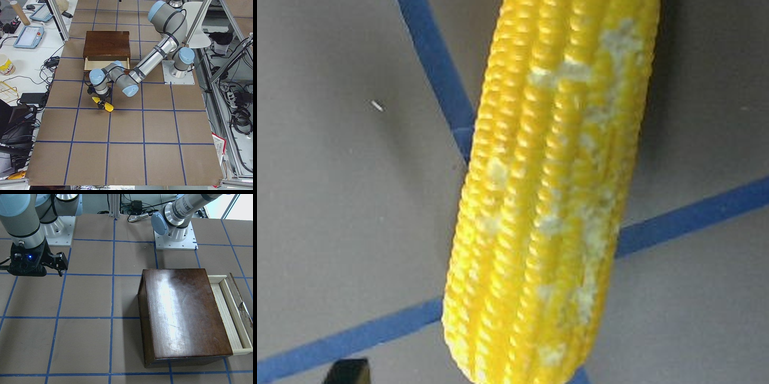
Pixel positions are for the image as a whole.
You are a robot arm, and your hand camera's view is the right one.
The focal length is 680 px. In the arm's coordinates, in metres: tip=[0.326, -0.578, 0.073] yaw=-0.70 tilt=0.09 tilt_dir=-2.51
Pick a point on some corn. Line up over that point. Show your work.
Corn: pixel (560, 123)
Spot straight below the gripper: (565, 296)
Gap right in the picture ≈ -0.001 m
Gap up in the picture ≈ 0.051 m
Picture right, in the arm's axes = (cos(yaw), sin(yaw)) = (cos(-0.70), sin(-0.70)) = (0.765, -0.644)
Picture up, in the arm's axes = (-sin(yaw), cos(yaw)) = (0.644, 0.765)
Move = gap right * picture right + gap up * picture up = -0.001 * (0.765, -0.644) + 0.051 * (0.644, 0.765) = (0.032, 0.040) m
New position = tip + move = (0.326, -0.578) + (0.032, 0.040) = (0.358, -0.538) m
Length of the move = sqrt(0.032^2 + 0.040^2) = 0.051 m
Lined up to begin with (within 0.02 m)? 0.051 >= 0.02, so no
